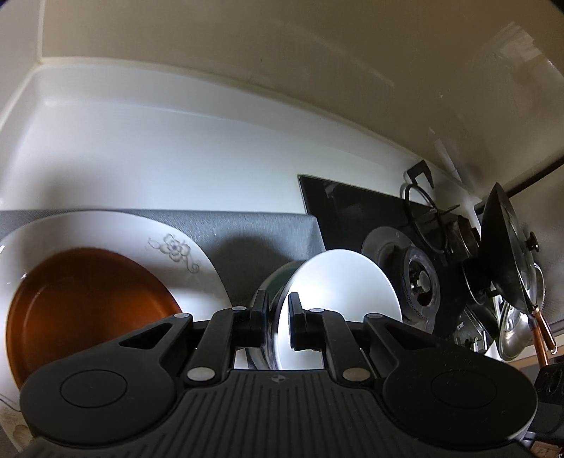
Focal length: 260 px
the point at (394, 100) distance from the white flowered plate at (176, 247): 37.4 cm
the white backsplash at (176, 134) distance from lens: 26.9 cm
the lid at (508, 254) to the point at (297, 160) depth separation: 6.0 cm
